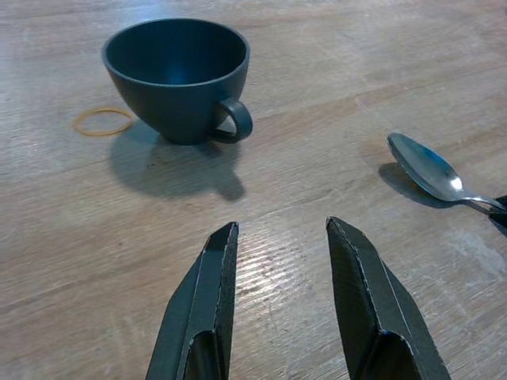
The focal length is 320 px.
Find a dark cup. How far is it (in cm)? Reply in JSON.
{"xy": [177, 70], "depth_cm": 25.6}
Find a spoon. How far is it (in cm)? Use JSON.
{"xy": [426, 168], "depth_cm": 22.5}
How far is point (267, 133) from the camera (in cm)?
25.6
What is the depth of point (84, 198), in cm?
20.5
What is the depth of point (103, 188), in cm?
21.2
